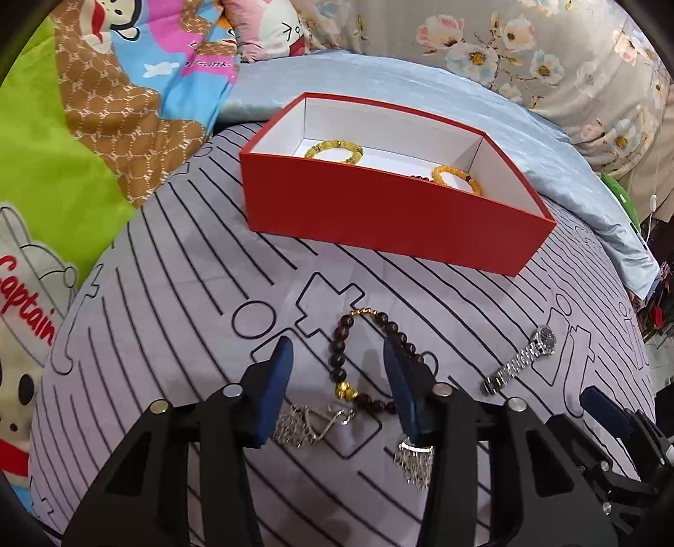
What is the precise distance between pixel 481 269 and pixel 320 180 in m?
0.144

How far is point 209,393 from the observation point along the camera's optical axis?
0.372 ft

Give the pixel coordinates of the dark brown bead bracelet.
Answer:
(370,362)

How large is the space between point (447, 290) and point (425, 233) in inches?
1.71

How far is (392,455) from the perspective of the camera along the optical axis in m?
0.106

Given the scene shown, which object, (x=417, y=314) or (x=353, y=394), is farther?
(x=417, y=314)

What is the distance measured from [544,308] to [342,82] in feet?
1.596

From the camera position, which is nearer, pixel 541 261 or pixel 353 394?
pixel 353 394

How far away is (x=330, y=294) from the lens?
0.161 meters

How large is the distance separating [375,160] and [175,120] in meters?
0.283

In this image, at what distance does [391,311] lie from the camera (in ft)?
0.517

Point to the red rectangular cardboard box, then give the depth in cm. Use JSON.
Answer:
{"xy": [391, 219], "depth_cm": 16.3}

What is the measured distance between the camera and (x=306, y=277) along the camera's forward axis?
0.166 m

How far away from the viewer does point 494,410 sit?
0.217 feet

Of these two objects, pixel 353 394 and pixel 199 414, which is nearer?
pixel 199 414

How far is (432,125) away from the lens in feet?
0.855

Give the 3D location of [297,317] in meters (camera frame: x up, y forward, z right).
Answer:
(-0.026, 0.149, -0.023)

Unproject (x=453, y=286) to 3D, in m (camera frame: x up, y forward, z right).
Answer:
(-0.010, 0.175, 0.084)

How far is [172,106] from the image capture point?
0.850 feet
